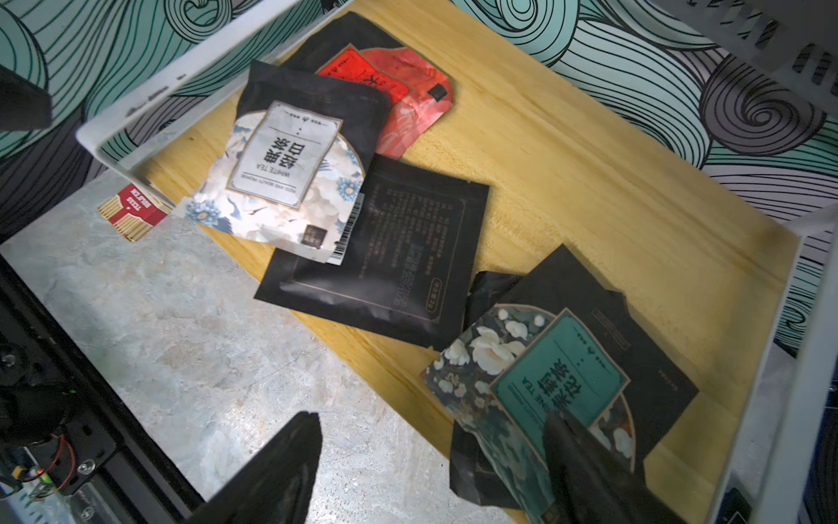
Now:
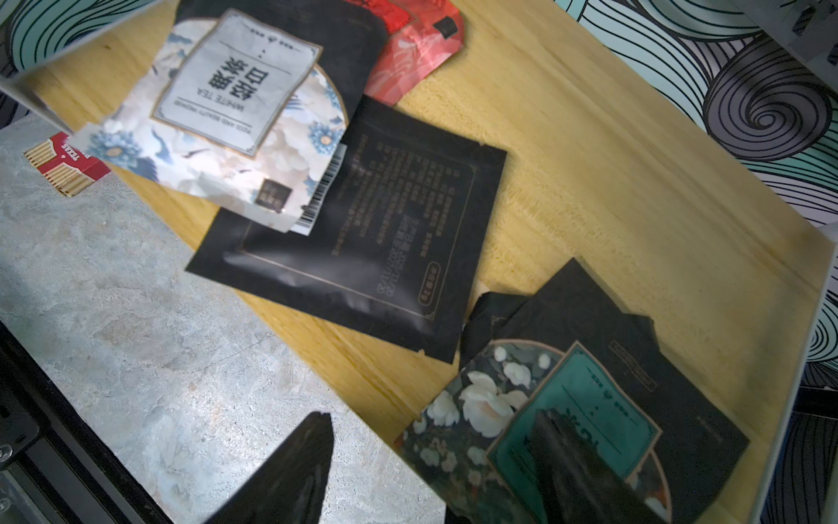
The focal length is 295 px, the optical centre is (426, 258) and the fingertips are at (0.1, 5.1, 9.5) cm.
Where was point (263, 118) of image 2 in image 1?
[303, 180]
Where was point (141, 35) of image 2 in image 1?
[213, 127]
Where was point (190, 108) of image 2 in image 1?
[252, 179]
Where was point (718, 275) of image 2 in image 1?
[685, 273]
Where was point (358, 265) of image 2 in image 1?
[379, 284]
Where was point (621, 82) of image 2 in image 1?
[591, 116]
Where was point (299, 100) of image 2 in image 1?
[328, 163]
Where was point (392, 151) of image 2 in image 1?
[399, 194]
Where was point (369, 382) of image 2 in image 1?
[392, 375]
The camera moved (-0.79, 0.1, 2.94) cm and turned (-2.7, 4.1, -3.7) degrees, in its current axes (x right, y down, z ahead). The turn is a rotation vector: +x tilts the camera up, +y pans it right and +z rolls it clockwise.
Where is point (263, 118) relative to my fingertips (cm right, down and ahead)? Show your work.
In image 1: (303, 180)
Lens distortion: small
Without the rotation = (303, 180) rotated by (2.7, -4.1, 3.7) degrees = (281, 153)
Shift in y = 153 - 118 = 35 px
Pixels from centre = 153 - 258 = -105 px
Depth = (focal length · move down - pixels from centre · move ahead) / shift = (295 · 0.1 - (-105) · 2.94) / 35 = (29.5 - (-308.7)) / 35 = 338.2 / 35 = 9.7 cm
Right of the camera ≈ -5.4 cm
Down from the camera ≈ -4.3 cm
From the fingertips = (right, down, depth) - fingertips = (-5.4, -4.3, 9.7) - (0.1, 5.1, 9.5) = (-5.5, -9.4, 0.2) cm
Between the fingers? no
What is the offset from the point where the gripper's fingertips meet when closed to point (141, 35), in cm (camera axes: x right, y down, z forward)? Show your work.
In image 1: (213, 127)
Lens distortion: small
Without the rotation = (213, 127) rotated by (2.7, -4.1, 3.7) degrees = (184, 86)
Shift in y = 86 - 35 = 51 px
Pixels from centre = 86 - 258 = -172 px
Depth = (focal length · move down - pixels from centre · move ahead) / shift = (295 · 0.1 - (-172) · 2.94) / 51 = (29.5 - (-505.68)) / 51 = 535.18 / 51 = 10.5 cm
Right of the camera ≈ -10.2 cm
Down from the camera ≈ -7.4 cm
From the fingertips = (right, down, depth) - fingertips = (-10.2, -7.4, 10.5) - (0.1, 5.1, 9.5) = (-10.3, -12.5, 1.0) cm
Between the fingers? no
